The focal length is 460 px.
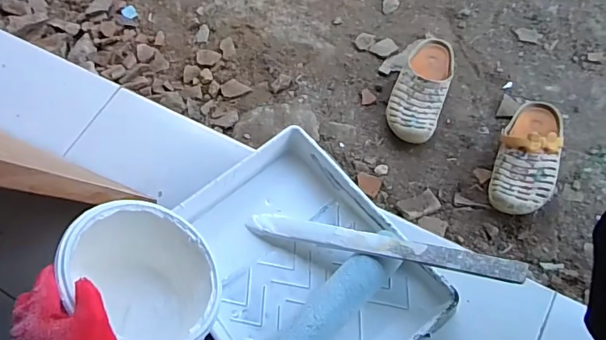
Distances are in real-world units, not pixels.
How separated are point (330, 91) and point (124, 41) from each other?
513 millimetres

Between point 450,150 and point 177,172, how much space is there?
1.685ft

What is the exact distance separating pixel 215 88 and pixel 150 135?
237 mm

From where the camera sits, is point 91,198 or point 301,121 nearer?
point 91,198

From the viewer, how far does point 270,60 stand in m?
1.027

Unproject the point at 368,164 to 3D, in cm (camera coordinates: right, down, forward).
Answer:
(12.5, -0.9, 88.9)

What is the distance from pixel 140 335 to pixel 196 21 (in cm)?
76.8

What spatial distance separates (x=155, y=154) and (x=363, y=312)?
17.71 inches

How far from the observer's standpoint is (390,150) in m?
0.908

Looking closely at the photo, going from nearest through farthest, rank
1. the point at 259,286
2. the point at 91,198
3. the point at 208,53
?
the point at 91,198, the point at 259,286, the point at 208,53

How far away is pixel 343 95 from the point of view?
38.26 inches

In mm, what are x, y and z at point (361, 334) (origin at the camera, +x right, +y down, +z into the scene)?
(79, 221, 604)

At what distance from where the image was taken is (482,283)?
25.61 inches

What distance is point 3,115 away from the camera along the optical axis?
84.4 cm

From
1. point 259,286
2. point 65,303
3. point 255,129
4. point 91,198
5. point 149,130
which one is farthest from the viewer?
point 255,129

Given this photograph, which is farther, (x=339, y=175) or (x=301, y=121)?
(x=301, y=121)

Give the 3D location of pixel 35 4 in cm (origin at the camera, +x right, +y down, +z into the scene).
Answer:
(-67.4, -41.5, 116.4)

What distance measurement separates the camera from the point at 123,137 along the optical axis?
823mm

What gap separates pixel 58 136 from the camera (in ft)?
2.681

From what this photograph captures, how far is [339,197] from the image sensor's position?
69.4 centimetres

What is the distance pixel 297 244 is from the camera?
0.675 m

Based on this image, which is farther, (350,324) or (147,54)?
(147,54)

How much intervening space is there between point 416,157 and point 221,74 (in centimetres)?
45.8
